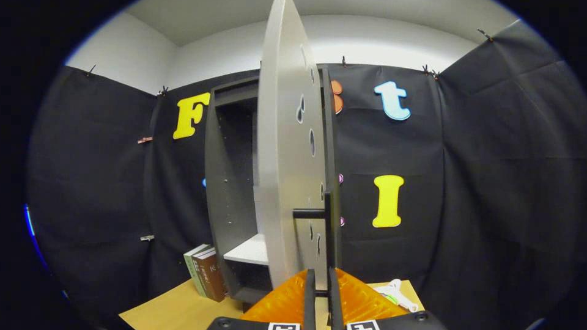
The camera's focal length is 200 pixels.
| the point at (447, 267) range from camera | 301 millimeters |
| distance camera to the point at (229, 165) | 308 millimeters |
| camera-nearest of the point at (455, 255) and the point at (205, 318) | the point at (205, 318) |
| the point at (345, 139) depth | 413 millimeters |
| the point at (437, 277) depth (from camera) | 322 millimeters |
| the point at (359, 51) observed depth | 433 millimeters |
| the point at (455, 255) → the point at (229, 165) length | 511 millimeters |
